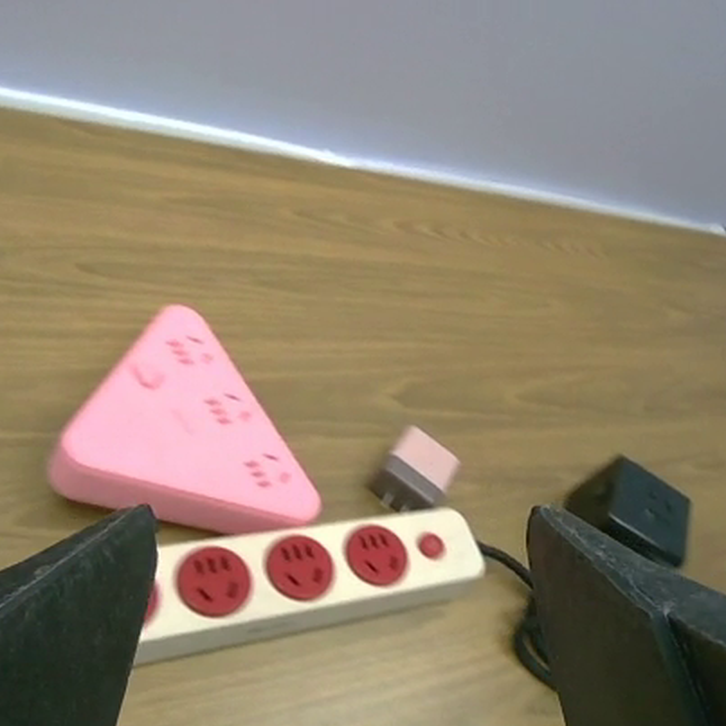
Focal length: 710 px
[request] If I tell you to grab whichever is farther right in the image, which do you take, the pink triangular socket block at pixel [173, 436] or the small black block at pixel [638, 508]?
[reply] the small black block
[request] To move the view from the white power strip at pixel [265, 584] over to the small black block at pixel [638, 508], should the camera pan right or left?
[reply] right
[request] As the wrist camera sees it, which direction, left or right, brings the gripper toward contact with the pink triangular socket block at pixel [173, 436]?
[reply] left
